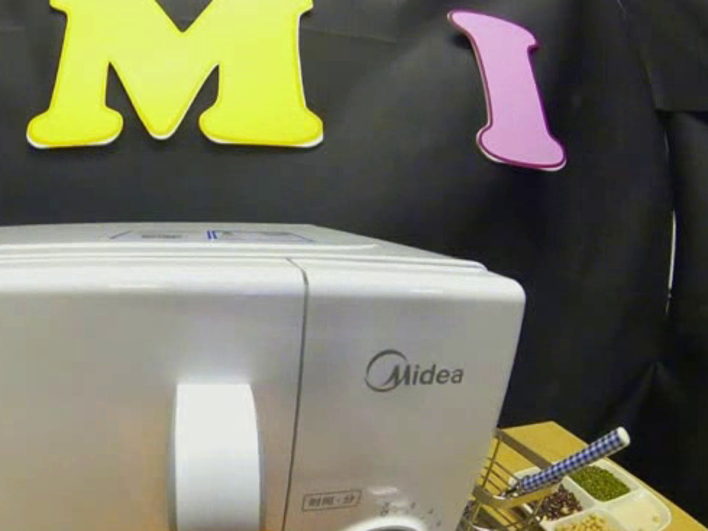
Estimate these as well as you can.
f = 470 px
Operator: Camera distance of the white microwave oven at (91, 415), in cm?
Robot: 9.6
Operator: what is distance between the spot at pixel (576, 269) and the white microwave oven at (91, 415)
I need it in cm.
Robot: 67.7
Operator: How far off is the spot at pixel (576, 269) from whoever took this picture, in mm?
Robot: 639
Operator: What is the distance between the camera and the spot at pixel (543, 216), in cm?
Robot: 63.6
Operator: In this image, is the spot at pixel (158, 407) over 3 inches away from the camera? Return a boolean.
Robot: True
